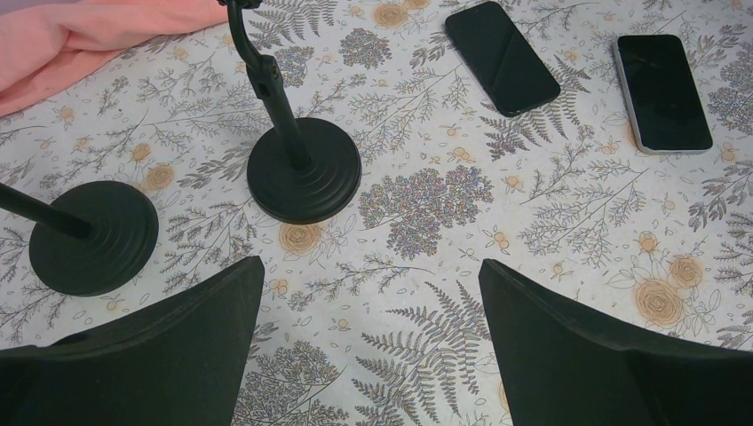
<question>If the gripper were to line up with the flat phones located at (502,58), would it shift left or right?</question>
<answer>right</answer>
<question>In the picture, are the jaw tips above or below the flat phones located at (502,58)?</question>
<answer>below</answer>
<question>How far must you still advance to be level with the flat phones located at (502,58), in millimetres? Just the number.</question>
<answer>323</answer>
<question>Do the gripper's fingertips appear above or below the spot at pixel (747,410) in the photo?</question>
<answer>above</answer>
